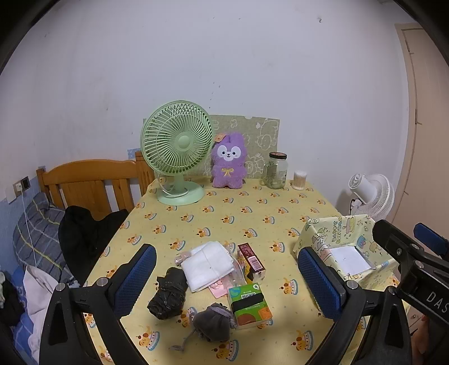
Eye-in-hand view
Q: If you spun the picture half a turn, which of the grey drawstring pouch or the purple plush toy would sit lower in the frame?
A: the purple plush toy
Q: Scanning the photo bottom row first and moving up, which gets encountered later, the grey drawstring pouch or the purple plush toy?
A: the purple plush toy
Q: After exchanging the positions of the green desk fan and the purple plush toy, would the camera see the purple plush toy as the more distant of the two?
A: no
